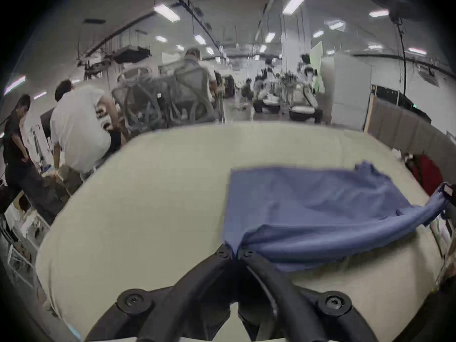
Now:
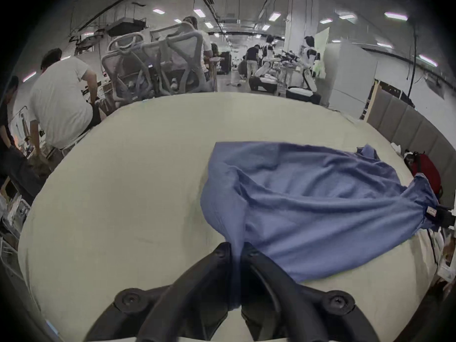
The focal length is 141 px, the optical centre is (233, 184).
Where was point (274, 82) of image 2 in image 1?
[276, 104]
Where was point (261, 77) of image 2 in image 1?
[264, 100]
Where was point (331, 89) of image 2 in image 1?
[331, 103]
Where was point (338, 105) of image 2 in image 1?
[340, 118]
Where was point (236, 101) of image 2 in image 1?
[243, 132]
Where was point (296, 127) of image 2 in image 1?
[298, 154]
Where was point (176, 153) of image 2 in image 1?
[197, 186]
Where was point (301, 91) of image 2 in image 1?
[303, 110]
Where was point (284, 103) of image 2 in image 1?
[287, 129]
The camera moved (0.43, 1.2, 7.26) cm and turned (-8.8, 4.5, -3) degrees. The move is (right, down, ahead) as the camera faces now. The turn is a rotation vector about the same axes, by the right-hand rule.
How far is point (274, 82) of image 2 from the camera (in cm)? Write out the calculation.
In image 1: (276, 104)
Lens distortion: too large to triangulate
Depth by eye: about 278.3 cm
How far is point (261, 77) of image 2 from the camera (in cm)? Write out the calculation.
In image 1: (264, 100)
Lens distortion: too large to triangulate
Depth by eye: about 276.7 cm
